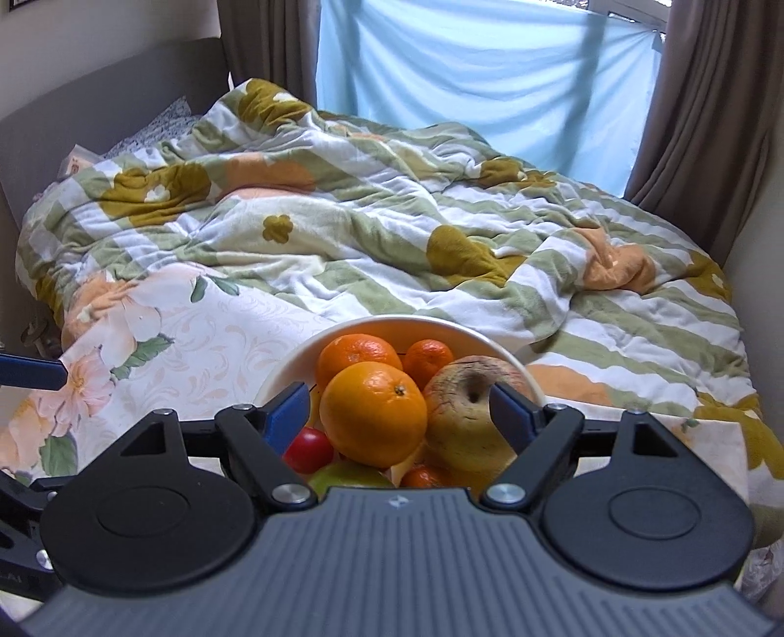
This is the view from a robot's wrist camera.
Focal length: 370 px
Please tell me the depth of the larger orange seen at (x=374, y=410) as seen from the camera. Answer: Around 0.170 m.
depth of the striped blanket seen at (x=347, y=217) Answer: Around 0.673 m.
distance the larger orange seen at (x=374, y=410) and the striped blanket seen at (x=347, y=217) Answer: Around 0.550 m.
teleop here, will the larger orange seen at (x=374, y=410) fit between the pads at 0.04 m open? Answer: Nope.
